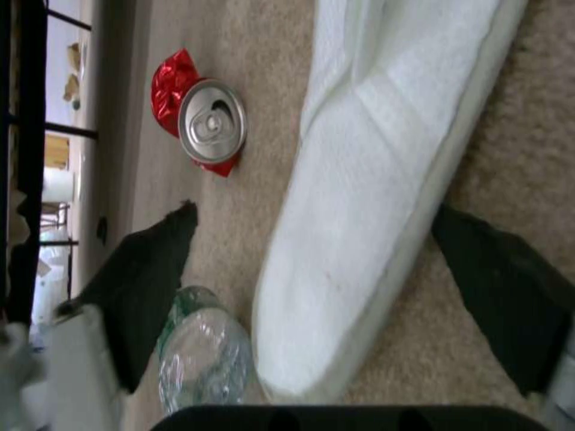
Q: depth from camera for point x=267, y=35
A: Approx. 20.9 centimetres
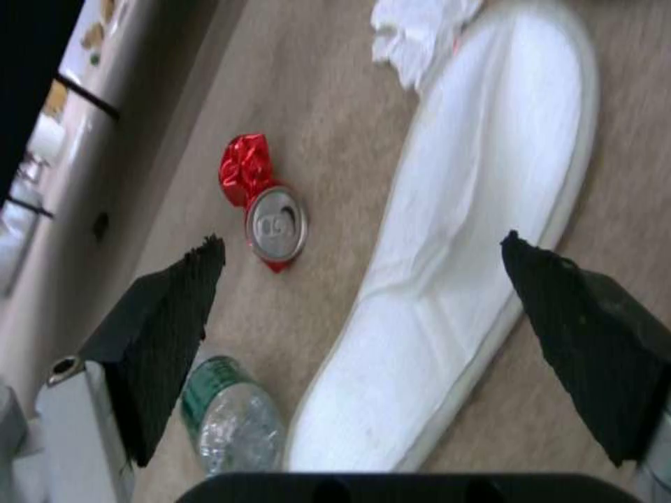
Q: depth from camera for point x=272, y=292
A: Approx. 31.4 centimetres
